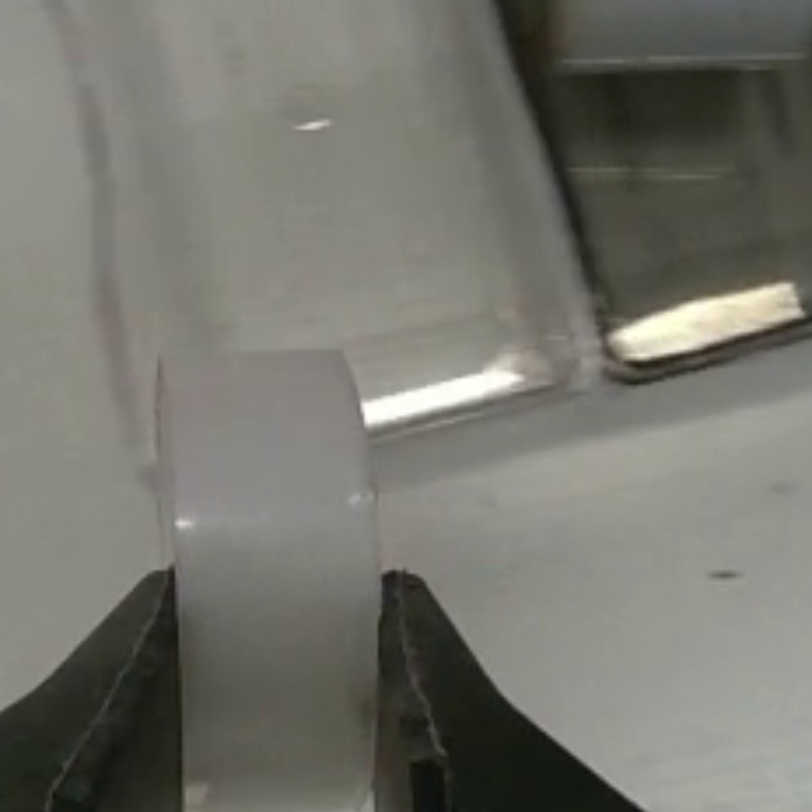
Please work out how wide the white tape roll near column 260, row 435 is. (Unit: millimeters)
~21 millimeters
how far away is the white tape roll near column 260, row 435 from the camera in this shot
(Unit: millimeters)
~149 millimeters
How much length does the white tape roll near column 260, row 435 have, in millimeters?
~52 millimeters
